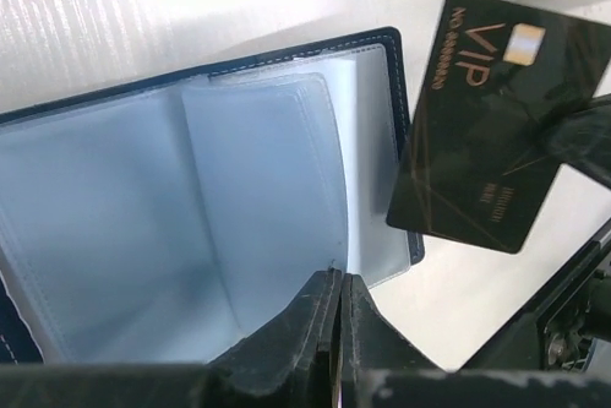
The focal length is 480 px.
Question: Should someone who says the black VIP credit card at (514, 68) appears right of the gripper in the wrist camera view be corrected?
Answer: no

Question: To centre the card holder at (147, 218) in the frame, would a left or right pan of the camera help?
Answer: left

